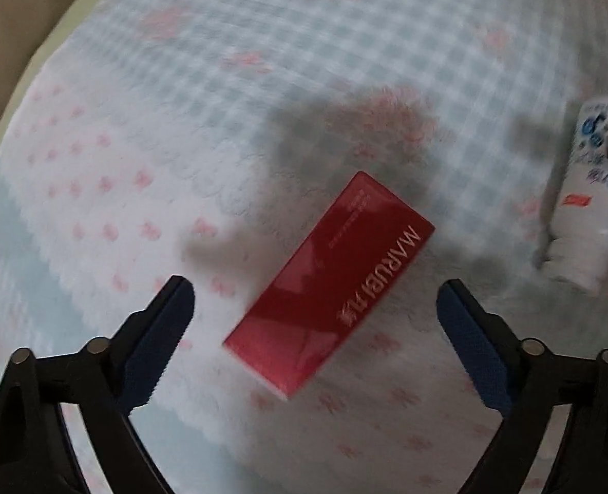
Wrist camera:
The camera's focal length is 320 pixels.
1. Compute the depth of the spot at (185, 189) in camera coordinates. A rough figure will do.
18cm
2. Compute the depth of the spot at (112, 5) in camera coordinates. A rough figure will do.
21cm
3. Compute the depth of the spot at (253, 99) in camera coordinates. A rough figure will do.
17cm
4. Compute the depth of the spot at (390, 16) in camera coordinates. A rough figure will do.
16cm
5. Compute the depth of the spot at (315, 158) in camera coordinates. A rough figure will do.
16cm
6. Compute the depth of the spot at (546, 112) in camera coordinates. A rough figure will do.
14cm
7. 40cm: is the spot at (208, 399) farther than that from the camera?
nope
